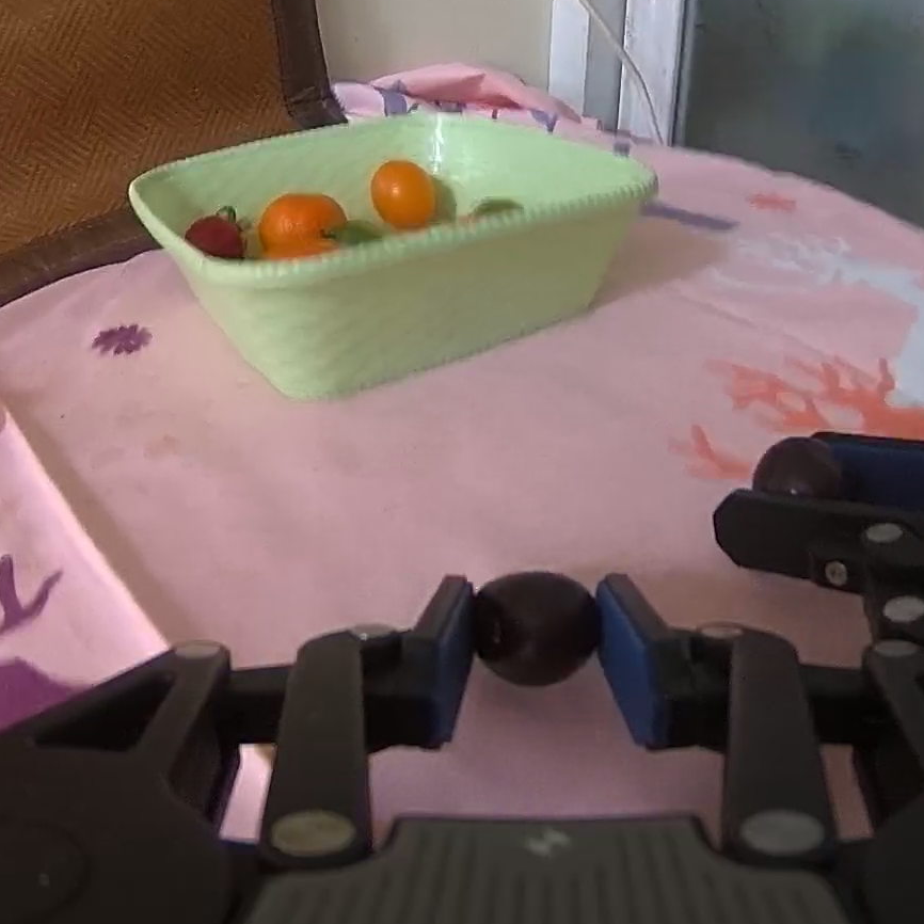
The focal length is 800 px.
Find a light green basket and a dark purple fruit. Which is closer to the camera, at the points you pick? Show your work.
Light green basket: at (352, 319), depth ≈ 22.7 cm
Dark purple fruit: at (536, 622), depth ≈ 13.4 cm
Compare the depths: 13.4 < 22.7
Answer: dark purple fruit
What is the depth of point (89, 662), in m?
0.15
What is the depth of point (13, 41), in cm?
33.1
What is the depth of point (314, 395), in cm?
24.5
